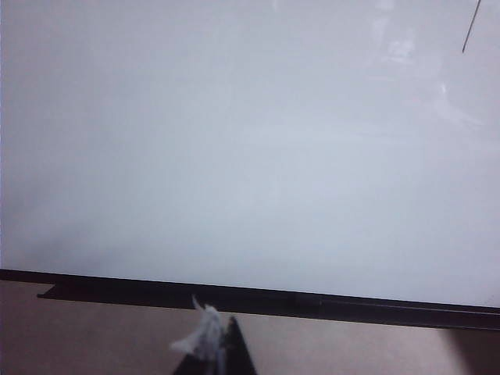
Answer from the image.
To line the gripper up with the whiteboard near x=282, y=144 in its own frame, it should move 3.3 cm to the right and 5.5 cm down.
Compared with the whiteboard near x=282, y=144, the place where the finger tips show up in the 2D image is lower.
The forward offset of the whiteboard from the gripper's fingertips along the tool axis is 27.0 cm.
